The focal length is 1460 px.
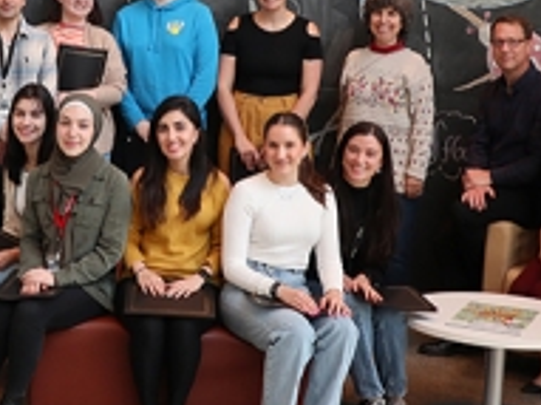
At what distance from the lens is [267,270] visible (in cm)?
521

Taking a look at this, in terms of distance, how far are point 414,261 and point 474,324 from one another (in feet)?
6.34

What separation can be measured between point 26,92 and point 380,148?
1381mm

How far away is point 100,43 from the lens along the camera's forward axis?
6397 millimetres

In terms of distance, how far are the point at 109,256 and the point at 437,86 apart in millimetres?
2523

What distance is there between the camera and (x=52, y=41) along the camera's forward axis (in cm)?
627

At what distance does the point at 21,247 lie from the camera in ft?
17.4

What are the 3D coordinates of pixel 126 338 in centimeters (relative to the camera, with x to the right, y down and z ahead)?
(-51, 48, 517)

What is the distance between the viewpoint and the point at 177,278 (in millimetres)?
5251

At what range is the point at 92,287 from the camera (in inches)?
205

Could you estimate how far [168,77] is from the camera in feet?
21.4

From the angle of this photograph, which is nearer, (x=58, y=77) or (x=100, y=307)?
(x=100, y=307)

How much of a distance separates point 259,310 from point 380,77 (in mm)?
1873

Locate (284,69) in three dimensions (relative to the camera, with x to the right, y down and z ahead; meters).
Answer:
(0.06, -0.60, 6.65)

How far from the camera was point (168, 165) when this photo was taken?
5.27 m

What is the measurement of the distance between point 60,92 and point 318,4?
1499 mm

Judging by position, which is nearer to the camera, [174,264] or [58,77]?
[174,264]

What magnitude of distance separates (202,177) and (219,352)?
624mm

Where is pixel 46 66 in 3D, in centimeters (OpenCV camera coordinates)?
(-96, -58, 619)

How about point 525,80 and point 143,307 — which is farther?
point 525,80

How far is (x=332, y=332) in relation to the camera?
506cm
